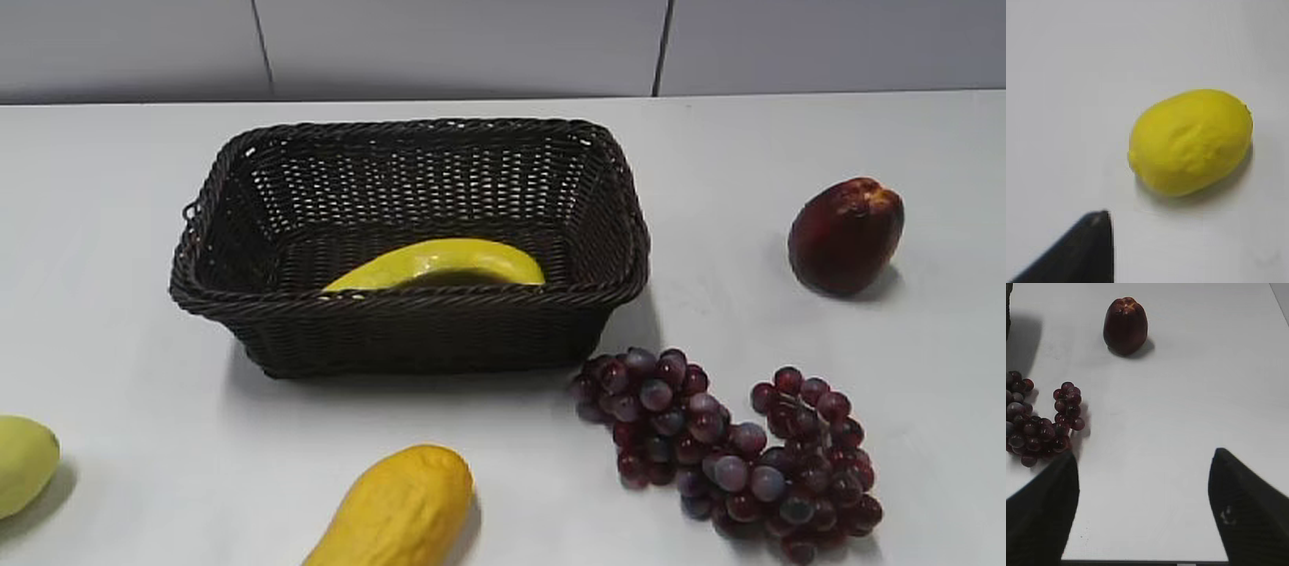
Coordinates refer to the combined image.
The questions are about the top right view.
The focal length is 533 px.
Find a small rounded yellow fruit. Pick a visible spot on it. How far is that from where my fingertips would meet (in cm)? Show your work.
Where the fingertips would meet: at (1216, 253), depth ~ 12.0 cm
Small rounded yellow fruit: at (1190, 142), depth ~ 32.4 cm
Forward = object depth - fingertip depth = 32.4 - 12.0 = 20.4 cm
Right of the fingertips ~ -1.2 cm
Down from the fingertips ~ -1.2 cm
Distance = sqrt(forward**2 + right**2 + down**2) = sqrt(20.4**2 + (-1.2)**2 + (-1.2)**2) = 20.5 cm
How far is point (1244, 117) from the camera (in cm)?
34.7
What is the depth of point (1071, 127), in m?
0.391
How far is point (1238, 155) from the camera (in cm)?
34.1
